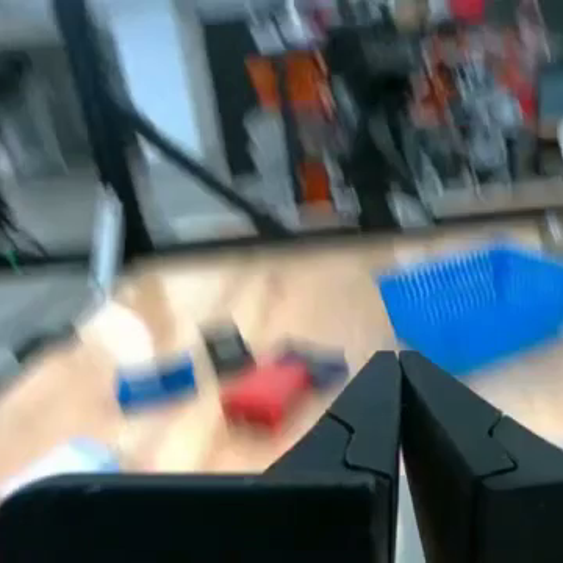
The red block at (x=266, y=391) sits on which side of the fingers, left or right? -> From the hand's current position, the red block at (x=266, y=391) is to the left.
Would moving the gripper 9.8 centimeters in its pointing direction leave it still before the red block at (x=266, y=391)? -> Yes.
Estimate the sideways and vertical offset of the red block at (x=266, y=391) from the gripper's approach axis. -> In the gripper frame, pointing the fingers straight at the red block at (x=266, y=391) calls for a shift of 6.7 centimeters left and 14.0 centimeters down.
